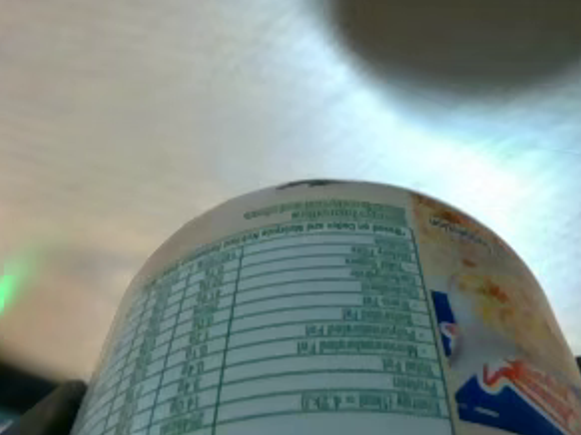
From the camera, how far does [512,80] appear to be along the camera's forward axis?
0.111m

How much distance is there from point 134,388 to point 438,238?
41 mm

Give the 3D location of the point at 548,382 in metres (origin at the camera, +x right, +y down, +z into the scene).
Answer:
(0.028, 0.018, 0.070)

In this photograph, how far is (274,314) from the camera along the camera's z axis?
72mm

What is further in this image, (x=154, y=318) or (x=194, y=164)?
(x=194, y=164)

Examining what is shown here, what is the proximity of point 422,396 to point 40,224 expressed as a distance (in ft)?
0.624

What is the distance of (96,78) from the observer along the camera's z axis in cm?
15.1

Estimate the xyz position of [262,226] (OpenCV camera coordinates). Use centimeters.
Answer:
(-0.4, 0.1, 8.5)

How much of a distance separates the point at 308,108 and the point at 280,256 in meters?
0.062

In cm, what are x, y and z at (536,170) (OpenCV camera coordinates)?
(4.8, -0.9, 12.5)

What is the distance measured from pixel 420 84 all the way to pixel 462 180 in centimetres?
2.7

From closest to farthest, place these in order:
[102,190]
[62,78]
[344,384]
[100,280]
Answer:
[344,384] → [62,78] → [102,190] → [100,280]

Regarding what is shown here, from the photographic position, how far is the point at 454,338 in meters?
0.070

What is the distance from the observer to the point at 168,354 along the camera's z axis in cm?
7.3

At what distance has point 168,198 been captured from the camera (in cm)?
18.2

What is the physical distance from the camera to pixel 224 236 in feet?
0.280

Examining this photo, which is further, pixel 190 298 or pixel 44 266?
pixel 44 266

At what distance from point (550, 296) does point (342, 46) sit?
0.272ft

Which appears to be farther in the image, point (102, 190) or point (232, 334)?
point (102, 190)

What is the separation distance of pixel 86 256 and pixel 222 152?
0.321 ft

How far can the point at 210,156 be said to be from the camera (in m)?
0.159

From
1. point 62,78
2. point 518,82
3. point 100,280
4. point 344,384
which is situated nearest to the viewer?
point 344,384

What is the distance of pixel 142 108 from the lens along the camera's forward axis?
154 millimetres
